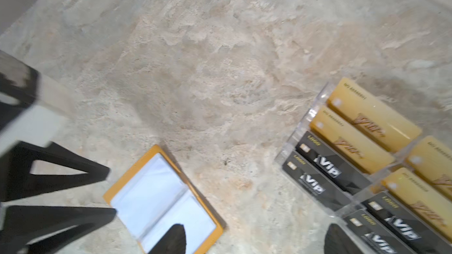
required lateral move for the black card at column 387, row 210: Right.
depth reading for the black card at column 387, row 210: 237 millimeters.
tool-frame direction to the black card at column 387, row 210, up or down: Down.
